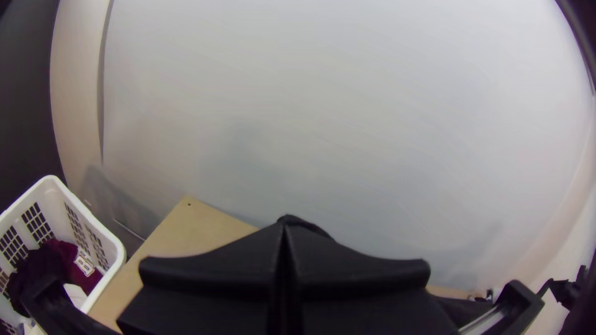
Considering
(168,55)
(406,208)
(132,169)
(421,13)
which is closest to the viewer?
(421,13)

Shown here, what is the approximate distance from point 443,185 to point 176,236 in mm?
614

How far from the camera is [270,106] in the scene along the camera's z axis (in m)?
0.383

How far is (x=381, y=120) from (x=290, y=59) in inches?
7.81

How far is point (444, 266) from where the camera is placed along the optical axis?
509 millimetres

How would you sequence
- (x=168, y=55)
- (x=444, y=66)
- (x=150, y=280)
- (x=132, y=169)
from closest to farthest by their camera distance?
(x=150, y=280) → (x=444, y=66) → (x=168, y=55) → (x=132, y=169)

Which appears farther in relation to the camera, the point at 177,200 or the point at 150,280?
the point at 177,200

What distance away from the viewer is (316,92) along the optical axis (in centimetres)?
35.7

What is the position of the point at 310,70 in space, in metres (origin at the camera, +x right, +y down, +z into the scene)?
(0.048, -0.174, 0.338)

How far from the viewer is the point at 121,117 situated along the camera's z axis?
452 mm

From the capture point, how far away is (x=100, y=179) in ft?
1.963

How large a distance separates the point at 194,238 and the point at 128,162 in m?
0.333

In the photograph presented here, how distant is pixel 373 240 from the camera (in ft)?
1.637

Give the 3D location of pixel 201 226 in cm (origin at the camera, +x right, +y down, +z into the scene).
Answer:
(-18.9, 12.8, 46.0)

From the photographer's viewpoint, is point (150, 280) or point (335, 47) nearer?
point (150, 280)

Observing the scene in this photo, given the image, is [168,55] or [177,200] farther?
[177,200]

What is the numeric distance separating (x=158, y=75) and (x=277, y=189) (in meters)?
0.372

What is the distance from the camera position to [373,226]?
478mm

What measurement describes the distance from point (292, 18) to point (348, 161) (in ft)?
0.949

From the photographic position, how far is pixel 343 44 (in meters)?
0.307

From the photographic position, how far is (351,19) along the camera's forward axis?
281 mm

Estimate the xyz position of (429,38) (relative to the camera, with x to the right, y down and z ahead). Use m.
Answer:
(0.263, -0.240, 0.261)

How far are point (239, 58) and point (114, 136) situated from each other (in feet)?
1.510
